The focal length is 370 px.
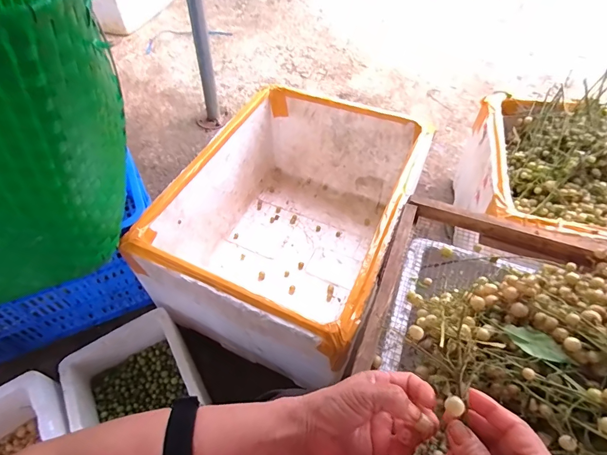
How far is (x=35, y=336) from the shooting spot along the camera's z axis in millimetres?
775

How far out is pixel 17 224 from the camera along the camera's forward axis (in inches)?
18.41

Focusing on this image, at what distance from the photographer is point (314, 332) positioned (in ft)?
1.813

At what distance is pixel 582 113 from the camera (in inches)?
34.30

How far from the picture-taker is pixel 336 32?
1.659 m

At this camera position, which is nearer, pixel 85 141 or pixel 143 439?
pixel 143 439

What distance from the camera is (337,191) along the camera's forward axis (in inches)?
42.76

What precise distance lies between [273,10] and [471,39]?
2.915ft

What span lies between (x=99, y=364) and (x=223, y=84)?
1.077 meters

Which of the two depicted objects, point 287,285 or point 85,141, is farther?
point 287,285

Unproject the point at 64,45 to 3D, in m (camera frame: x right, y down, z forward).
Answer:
(-0.252, -0.192, 0.381)

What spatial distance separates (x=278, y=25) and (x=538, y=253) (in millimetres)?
1469

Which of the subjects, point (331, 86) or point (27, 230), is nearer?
point (27, 230)

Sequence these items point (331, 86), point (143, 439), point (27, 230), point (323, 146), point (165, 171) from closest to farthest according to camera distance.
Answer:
point (143, 439), point (27, 230), point (323, 146), point (165, 171), point (331, 86)

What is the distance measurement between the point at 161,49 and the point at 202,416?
1.610 metres

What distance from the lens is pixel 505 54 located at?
1551 millimetres

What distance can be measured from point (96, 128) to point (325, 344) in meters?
0.443

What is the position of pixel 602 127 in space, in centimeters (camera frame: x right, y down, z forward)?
(64.6, -21.6, 84.8)

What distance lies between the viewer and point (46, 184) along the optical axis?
457mm

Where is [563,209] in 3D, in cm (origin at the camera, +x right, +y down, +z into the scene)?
(53.2, -3.6, 79.8)

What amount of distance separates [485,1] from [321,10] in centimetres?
79.0

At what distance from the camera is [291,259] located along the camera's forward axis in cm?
94.1

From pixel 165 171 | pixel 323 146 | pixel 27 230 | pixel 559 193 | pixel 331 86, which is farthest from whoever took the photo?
pixel 331 86
